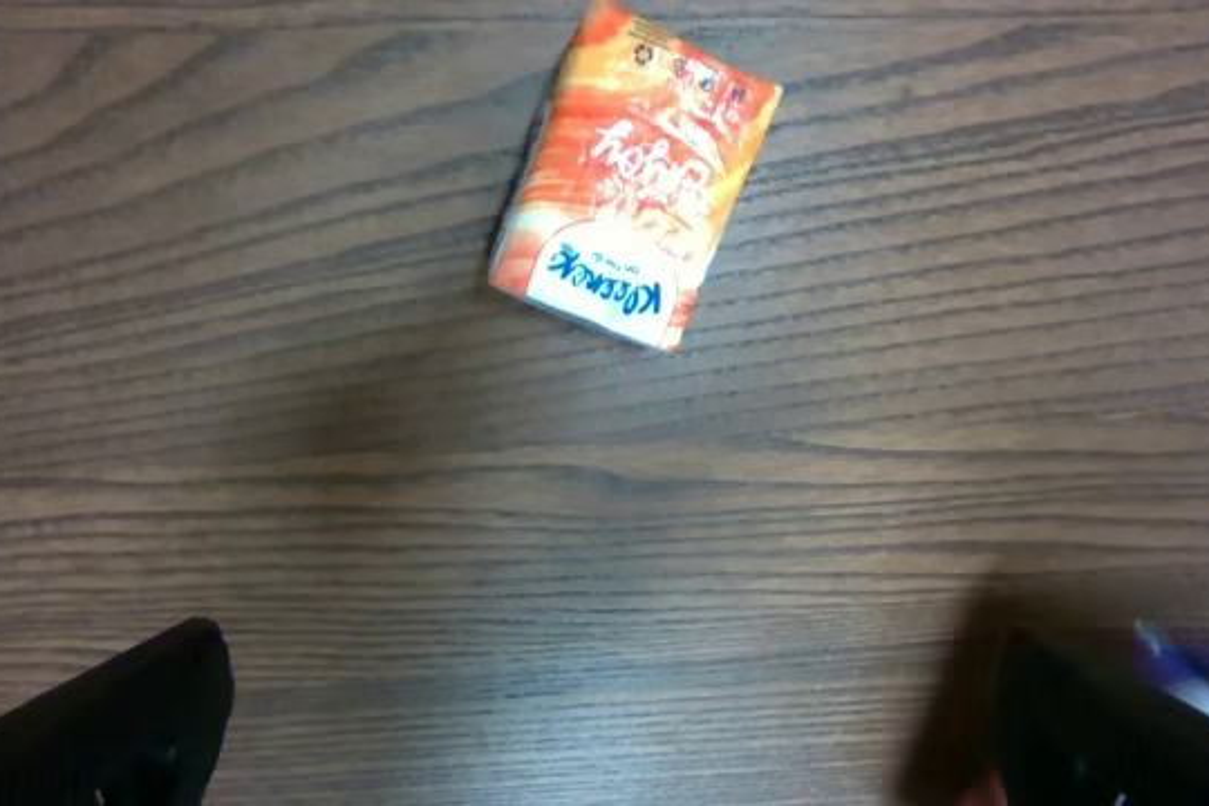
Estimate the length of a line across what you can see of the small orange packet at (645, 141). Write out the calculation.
Physical span ≈ 7.1 cm
Endpoints: (575, 315), (686, 44)
Span in the image = √((686 − 575)² + (315 − 44)²) = 293 px
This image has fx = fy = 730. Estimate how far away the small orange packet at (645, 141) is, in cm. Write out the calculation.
Distance from the camera = focal length × physical span ÷ span in the image = 730 × 7.1 ÷ 293 = 17.7 cm
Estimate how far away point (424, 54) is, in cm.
20.2
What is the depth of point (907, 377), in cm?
22.6
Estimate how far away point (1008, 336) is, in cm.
22.7
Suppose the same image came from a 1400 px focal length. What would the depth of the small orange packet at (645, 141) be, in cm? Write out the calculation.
Distance from the camera = focal length × physical span ÷ span in the image = 1400 × 7.1 ÷ 293 = 33.9 cm
